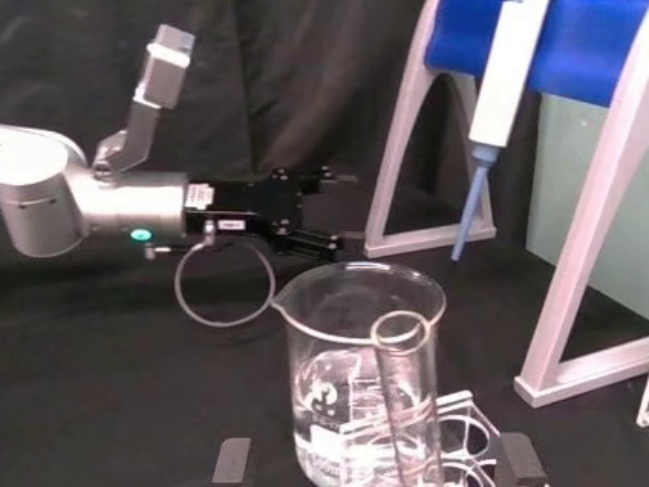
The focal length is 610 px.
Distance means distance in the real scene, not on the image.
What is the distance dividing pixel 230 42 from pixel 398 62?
272mm

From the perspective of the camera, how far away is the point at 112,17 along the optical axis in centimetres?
82.3

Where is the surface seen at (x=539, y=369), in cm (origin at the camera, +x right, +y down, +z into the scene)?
(15.5, 9.1, 42.8)

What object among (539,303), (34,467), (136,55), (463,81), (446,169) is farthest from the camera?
(446,169)

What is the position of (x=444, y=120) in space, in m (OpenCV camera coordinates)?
(0.209, -0.214, 1.056)

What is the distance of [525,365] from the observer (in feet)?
1.449

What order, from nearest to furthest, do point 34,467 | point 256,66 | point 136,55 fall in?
point 34,467, point 136,55, point 256,66

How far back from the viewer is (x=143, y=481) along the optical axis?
37.9cm

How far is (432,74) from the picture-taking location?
2.024ft

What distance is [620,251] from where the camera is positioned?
0.934 metres

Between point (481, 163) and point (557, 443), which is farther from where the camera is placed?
point (481, 163)

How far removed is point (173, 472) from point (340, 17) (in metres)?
0.745

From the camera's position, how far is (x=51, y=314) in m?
0.577

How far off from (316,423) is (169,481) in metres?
0.114

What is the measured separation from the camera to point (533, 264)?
0.660 m

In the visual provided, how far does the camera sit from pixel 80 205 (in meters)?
0.482

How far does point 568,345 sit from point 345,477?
27.2 centimetres

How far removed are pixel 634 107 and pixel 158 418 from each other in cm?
37.9

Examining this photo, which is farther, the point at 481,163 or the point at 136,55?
the point at 136,55

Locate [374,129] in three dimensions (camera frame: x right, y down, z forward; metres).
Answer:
(0.084, -0.190, 1.019)

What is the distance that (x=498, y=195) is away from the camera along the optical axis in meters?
1.059

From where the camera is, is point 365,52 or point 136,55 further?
point 365,52

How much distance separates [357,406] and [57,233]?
1.011 ft
